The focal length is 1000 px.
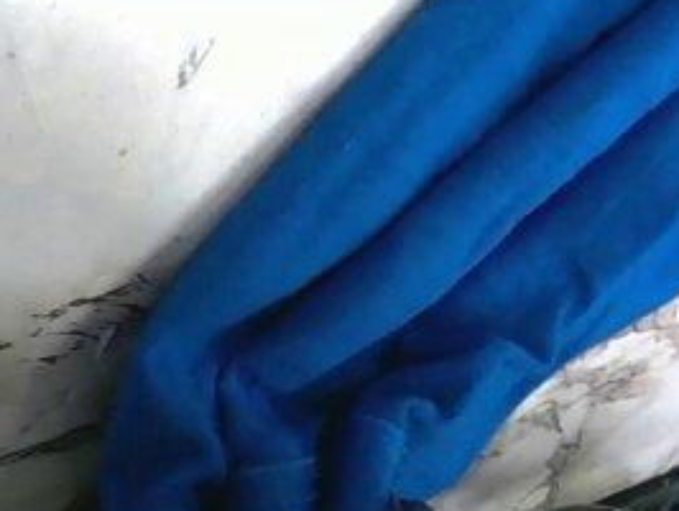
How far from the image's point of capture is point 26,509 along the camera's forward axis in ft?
0.44

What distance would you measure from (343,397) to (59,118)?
0.195 feet

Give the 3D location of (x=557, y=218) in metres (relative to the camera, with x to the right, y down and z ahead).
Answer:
(0.031, -0.005, 0.148)

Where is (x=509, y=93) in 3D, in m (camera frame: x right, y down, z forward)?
(0.021, -0.020, 0.130)

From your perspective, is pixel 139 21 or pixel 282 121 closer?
pixel 139 21

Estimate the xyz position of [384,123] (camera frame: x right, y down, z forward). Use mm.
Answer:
(5, -15, 123)

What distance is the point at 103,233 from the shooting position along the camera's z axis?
0.371 ft

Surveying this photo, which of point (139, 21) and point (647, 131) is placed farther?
point (647, 131)

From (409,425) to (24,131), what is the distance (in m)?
0.07

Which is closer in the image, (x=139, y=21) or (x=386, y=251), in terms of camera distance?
(x=139, y=21)

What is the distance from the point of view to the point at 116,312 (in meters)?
0.12

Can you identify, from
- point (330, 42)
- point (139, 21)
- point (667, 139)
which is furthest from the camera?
point (667, 139)

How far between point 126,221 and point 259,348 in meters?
0.03

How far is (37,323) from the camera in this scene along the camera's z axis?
0.375 ft

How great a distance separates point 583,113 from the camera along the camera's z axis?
13.0 centimetres

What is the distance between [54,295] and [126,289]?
0.033 feet

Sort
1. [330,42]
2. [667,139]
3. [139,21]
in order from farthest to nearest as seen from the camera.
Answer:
[667,139] → [330,42] → [139,21]

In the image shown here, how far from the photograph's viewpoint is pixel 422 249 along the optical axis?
12.9cm

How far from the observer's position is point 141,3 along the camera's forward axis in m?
0.10

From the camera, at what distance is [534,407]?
24.7 centimetres

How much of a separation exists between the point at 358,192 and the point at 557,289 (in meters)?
0.04

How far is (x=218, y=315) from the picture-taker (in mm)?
122

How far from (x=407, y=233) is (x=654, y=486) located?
0.32m
